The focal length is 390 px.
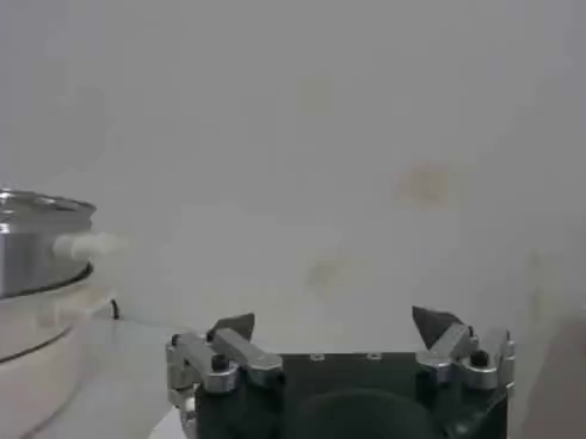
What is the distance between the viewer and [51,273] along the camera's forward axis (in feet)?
1.257

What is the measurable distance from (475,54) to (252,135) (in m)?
0.394

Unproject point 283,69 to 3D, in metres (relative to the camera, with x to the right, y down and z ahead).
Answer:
(-0.015, -0.251, 0.660)

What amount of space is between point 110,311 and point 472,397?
724mm

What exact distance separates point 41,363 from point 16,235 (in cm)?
13.2

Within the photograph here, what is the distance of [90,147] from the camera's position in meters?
0.710

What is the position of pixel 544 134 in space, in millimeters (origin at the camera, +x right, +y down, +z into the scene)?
(419, -142, 618)

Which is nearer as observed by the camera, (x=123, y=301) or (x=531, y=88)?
(x=531, y=88)

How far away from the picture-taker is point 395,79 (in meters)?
0.639

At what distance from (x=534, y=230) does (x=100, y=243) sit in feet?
2.114

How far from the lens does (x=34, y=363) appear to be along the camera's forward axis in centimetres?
38.0

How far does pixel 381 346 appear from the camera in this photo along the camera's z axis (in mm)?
677

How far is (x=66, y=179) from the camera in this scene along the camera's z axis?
2.360 feet

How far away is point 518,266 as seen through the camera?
2.098 ft

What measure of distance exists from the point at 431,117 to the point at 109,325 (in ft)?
2.144

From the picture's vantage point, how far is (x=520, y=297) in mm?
643

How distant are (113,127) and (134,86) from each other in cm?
7.9

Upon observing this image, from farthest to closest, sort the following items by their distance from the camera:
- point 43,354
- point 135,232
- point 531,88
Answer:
1. point 135,232
2. point 531,88
3. point 43,354

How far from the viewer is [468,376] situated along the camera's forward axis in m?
0.124

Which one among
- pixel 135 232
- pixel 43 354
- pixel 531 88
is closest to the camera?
pixel 43 354

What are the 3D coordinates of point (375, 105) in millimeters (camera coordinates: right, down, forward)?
(138, -190, 647)

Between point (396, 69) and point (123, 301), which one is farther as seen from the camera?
point (123, 301)

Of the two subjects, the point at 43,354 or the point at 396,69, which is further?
the point at 396,69
